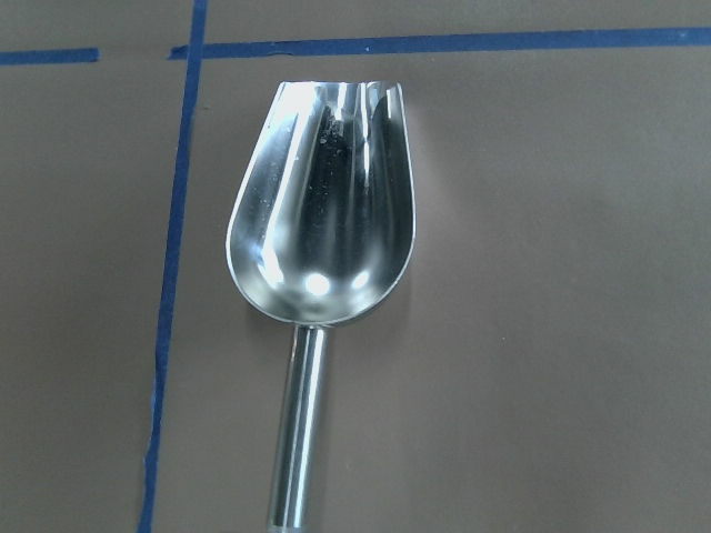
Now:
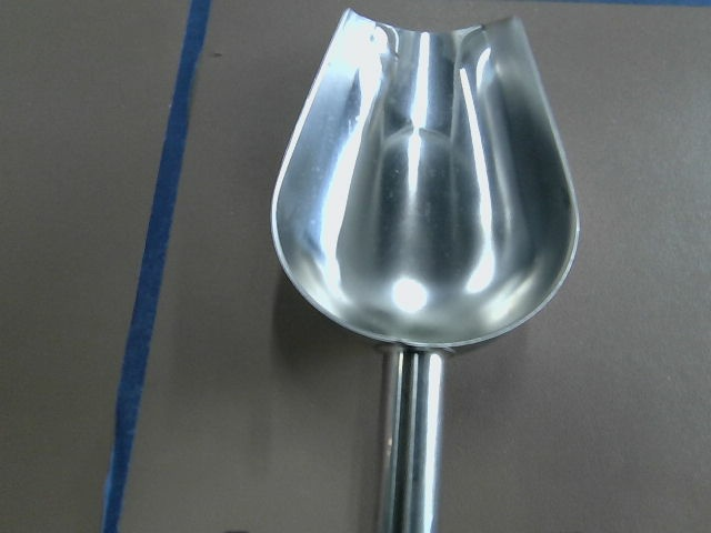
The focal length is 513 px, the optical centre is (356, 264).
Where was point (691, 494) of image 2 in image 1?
[512, 414]
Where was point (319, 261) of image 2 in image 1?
[260, 266]
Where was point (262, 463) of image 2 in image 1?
[242, 388]
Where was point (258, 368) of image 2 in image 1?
[238, 328]
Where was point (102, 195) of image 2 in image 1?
[138, 214]
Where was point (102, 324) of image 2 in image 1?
[144, 300]
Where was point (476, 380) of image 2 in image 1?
[374, 337]
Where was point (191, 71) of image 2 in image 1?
[189, 122]
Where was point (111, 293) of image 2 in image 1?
[147, 280]
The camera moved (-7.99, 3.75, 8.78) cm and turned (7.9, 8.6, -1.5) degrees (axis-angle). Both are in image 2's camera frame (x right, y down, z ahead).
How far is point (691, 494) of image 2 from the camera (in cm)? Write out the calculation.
Match in image 1: (512, 414)
Lens distortion: small
Corrected for the turn = (512, 414) rotated by (-7.9, -8.6, 1.5) degrees = (432, 491)
Parallax in x = 432 - 691 = -259 px
Pixels from centre = 432 - 356 = 76 px
Depth = (focal length · move right - pixels from centre · move ahead) / parallax = (513 · (-7.99) - 76 · 8.78) / (-259) = (-4098.87 - 667.28) / (-259) = -4766.15 / (-259) = 18.4 cm
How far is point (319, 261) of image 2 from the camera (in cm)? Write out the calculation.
Match in image 1: (260, 266)
Lens distortion: small
Corrected for the turn = (260, 266) rotated by (-7.9, -8.6, 1.5) degrees = (175, 335)
Parallax in x = 175 - 319 = -144 px
Pixels from centre = 175 - 356 = -181 px
Depth = (focal length · move right - pixels from centre · move ahead) / parallax = (513 · (-7.99) - (-181) · 8.78) / (-144) = (-4098.87 - (-1589.18)) / (-144) = -2509.69 / (-144) = 17.4 cm
